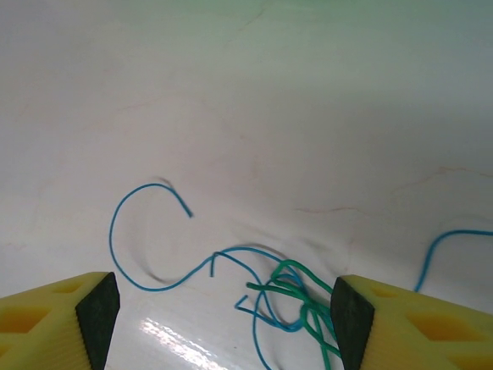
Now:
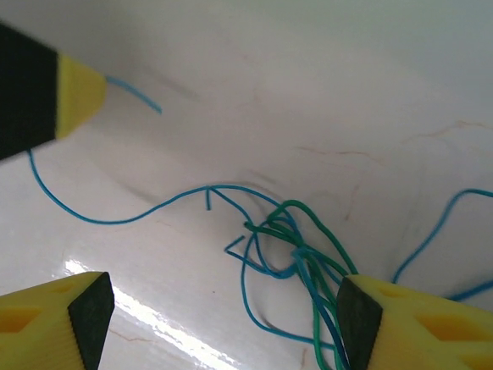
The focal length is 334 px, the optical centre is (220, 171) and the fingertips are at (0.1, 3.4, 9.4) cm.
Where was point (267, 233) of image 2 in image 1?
[273, 290]
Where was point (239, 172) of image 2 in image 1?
[246, 235]
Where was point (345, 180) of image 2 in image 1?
[340, 235]
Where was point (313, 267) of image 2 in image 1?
[319, 320]
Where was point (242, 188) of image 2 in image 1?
[250, 249]
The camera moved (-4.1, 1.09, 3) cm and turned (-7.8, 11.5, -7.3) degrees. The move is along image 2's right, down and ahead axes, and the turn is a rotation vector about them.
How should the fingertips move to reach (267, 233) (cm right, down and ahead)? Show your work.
Same point in image 1: (273, 290)
Lens distortion: small
Without the rotation = (273, 290) rotated by (7.8, -11.5, 7.3) degrees = (193, 241)
Disparity in x = 193 - 267 = -74 px
Pixels from centre = 193 - 220 = -27 px
Depth = (focal length * move right - pixels from centre * move ahead) / disparity = (334 * (-4.1) - (-27) * 3) / (-74) = (-1369.4 - (-81)) / (-74) = -1288.4 / (-74) = 17.4 cm
Right of the camera = (x - centre x) * depth / focal length = (267 - 220) * 17.4 / 334 = 2.4 cm
Down from the camera = (y - centre y) * depth / focal length = (233 - 171) * 17.4 / 334 = 3.2 cm
Offset = (right, down, depth) - fingertips = (2.4, 3.2, 17.4) - (0.1, 3.4, 9.4) = (2.3, -0.2, 8.0) cm
Between the fingers? no
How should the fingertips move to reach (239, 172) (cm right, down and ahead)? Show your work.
Same point in image 1: (246, 235)
Lens distortion: small
Without the rotation = (246, 235) rotated by (7.8, -11.5, 7.3) degrees = (173, 187)
Disparity in x = 173 - 239 = -66 px
Pixels from centre = 173 - 220 = -47 px
Depth = (focal length * move right - pixels from centre * move ahead) / disparity = (334 * (-4.1) - (-47) * 3) / (-66) = (-1369.4 - (-141)) / (-66) = -1228.4 / (-66) = 18.6 cm
Right of the camera = (x - centre x) * depth / focal length = (239 - 220) * 18.6 / 334 = 1.1 cm
Down from the camera = (y - centre y) * depth / focal length = (172 - 171) * 18.6 / 334 = 0.1 cm
Offset = (right, down, depth) - fingertips = (1.1, 0.1, 18.6) - (0.1, 3.4, 9.4) = (1.0, -3.3, 9.2) cm
Between the fingers? no
